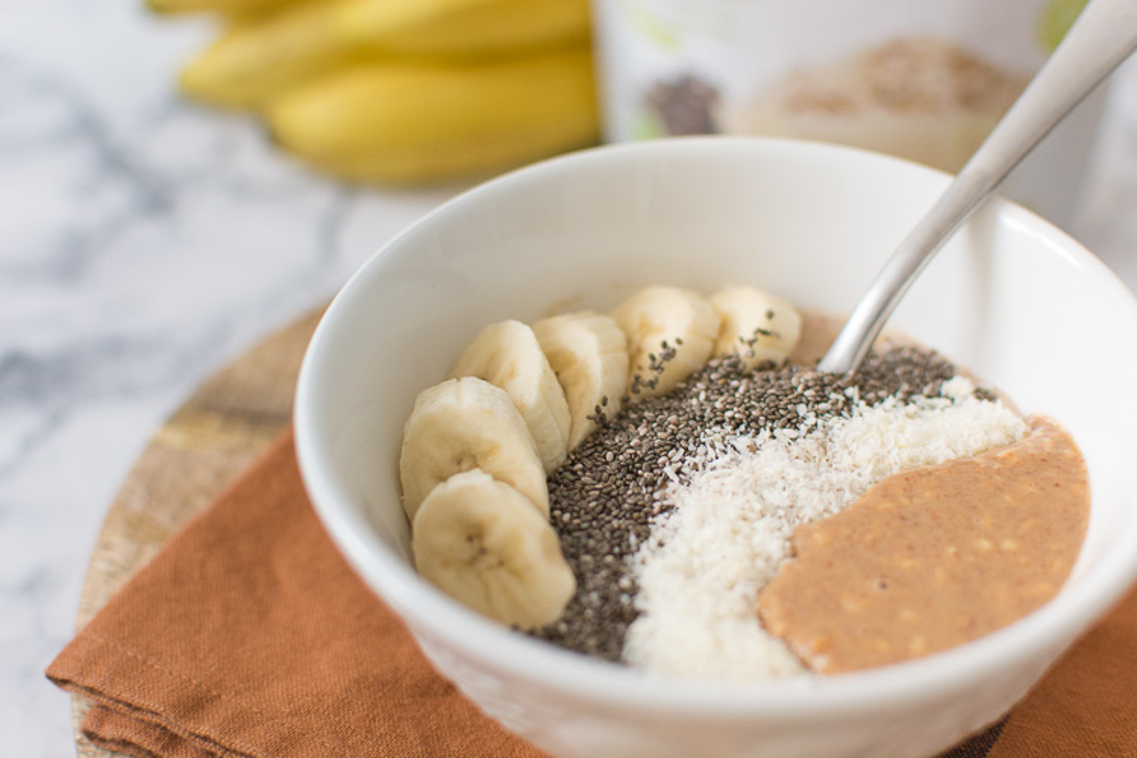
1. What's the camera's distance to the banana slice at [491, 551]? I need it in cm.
27.0 centimeters
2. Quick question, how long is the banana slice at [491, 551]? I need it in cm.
3.0 centimeters
